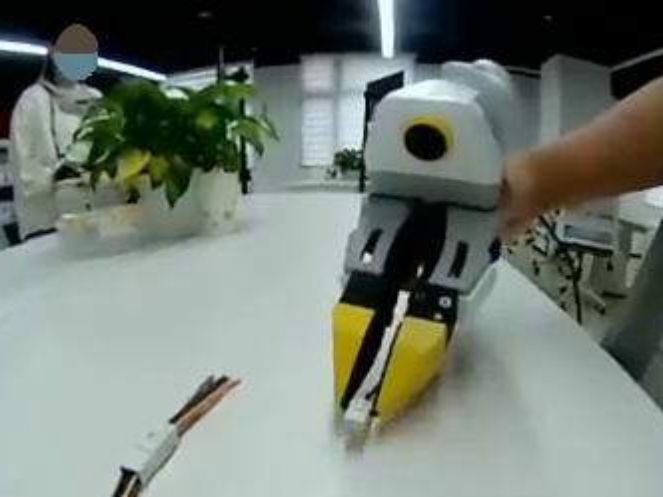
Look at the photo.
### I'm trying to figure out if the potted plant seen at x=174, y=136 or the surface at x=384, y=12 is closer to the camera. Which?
The potted plant seen at x=174, y=136

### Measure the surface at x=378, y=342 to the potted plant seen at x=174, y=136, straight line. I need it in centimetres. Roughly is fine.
61 cm

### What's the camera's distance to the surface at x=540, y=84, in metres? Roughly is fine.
4.94 m

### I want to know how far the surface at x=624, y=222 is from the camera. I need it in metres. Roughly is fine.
2.75 m

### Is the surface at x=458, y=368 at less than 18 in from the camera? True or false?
True

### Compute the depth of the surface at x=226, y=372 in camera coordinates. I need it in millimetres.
240 mm

